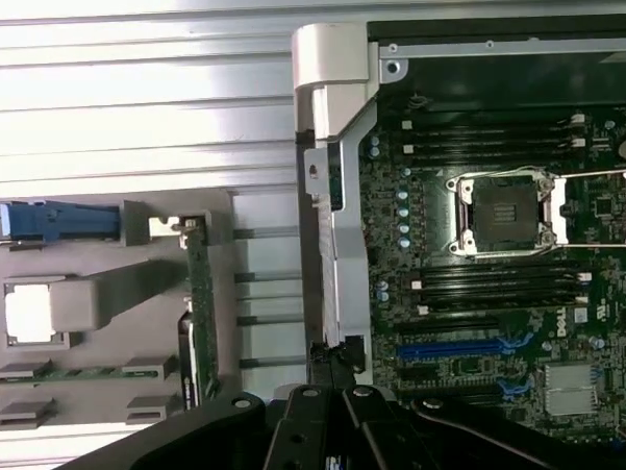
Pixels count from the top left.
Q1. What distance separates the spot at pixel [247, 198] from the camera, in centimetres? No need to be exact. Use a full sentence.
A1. From where the picture was taken, the spot at pixel [247, 198] is about 38 centimetres away.

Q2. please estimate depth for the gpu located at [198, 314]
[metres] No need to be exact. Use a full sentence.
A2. The distance from the camera to the gpu located at [198, 314] is 0.30 metres.

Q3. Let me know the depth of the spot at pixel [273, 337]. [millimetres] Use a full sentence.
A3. From the viewpoint of this photo, the spot at pixel [273, 337] is 379 millimetres away.

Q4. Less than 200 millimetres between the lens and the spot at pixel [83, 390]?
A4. No

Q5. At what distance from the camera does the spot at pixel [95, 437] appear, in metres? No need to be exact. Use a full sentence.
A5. The spot at pixel [95, 437] has a depth from the camera of 0.38 metres.

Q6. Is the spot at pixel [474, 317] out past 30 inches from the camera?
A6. No

